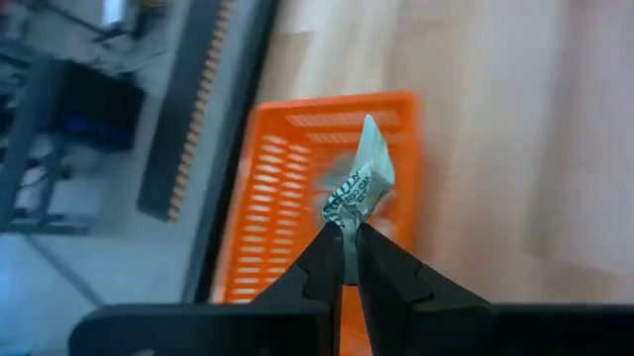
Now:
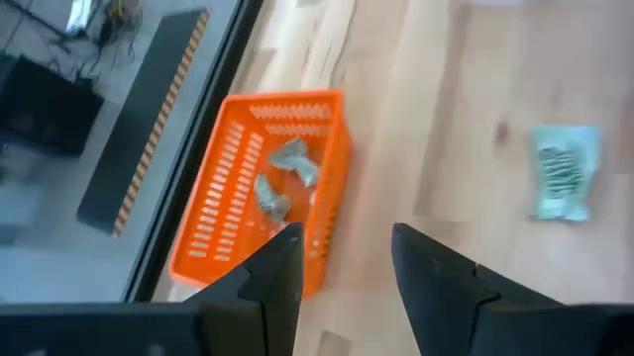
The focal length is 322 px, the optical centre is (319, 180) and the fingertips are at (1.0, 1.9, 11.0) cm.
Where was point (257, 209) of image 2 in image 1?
[312, 223]
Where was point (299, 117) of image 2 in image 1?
[355, 124]
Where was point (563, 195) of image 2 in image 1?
out of view
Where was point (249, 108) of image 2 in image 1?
[288, 116]
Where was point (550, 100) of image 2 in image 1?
out of view
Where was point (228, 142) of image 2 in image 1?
[268, 153]
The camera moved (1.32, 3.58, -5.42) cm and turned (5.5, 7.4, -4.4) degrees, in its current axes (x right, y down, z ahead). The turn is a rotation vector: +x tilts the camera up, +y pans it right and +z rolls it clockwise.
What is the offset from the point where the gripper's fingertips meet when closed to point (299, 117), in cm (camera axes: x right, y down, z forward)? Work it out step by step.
Match in image 1: (355, 124)
Lens distortion: small
Corrected for the turn = (355, 124) rotated by (-5.5, -7.4, 4.4) degrees = (316, 157)
Shift in y = 157 - 117 = 40 px
Pixels from centre = 157 - 180 = -23 px
Depth = (focal length * move down - pixels from centre * move ahead) / shift = (322 * 3.58 - (-23) * (-5.42)) / 40 = (1152.76 - 124.66) / 40 = 1028.1 / 40 = 25.7 cm
Right of the camera = (x - centre x) * depth / focal length = (299 - 319) * 25.7 / 322 = -1.6 cm
Down from the camera = (y - centre y) * depth / focal length = (117 - 180) * 25.7 / 322 = -5.0 cm
Offset = (right, down, depth) - fingertips = (-1.6, -5.0, 25.7) - (1.0, 1.9, 11.0) = (-2.6, -6.9, 14.7) cm
Would the fingertips close on that exact spot? no
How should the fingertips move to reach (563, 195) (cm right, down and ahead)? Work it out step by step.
Match in image 1: out of view, so can't triangulate
Depth ~ 18.6 cm
Right of the camera = (x - centre x) * depth / focal length = (563 - 319) * 18.6 / 322 = 14.1 cm
Down from the camera = (y - centre y) * depth / focal length = (195 - 180) * 18.6 / 322 = 0.9 cm
Offset = (right, down, depth) - fingertips = (14.1, 0.9, 18.6) - (1.0, 1.9, 11.0) = (13.1, -1.0, 7.6) cm
Would the fingertips close on that exact spot? no
